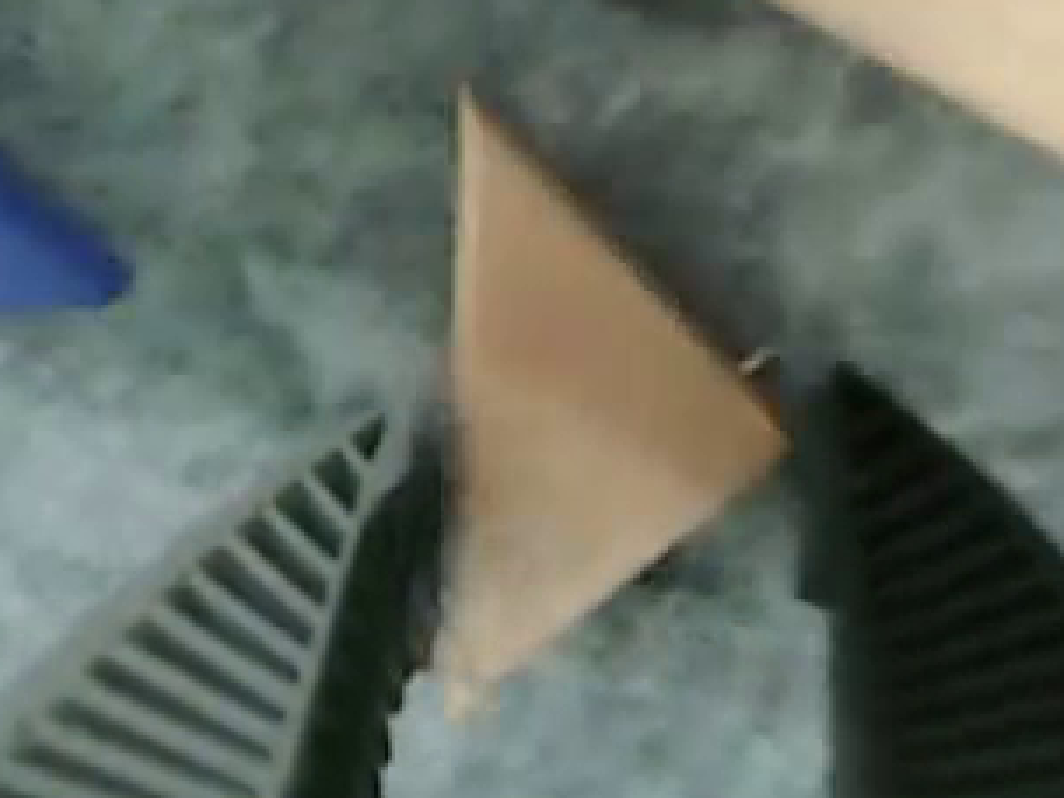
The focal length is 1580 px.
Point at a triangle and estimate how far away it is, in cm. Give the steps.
Position in the image: (572, 418)
Edge pixels: (452, 400), (774, 412)
Apparent span = sqrt((774 - 452)^2 + (412 - 400)^2) = 322 px
Actual span: about 2.3 cm
Distance = focal length * actual span / apparent span = 1580 * 2.3 / 322 = 11.3 cm
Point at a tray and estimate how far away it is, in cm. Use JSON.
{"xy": [992, 40], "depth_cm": 10.2}
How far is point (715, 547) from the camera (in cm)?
12.6
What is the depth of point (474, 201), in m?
0.110
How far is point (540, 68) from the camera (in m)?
0.112
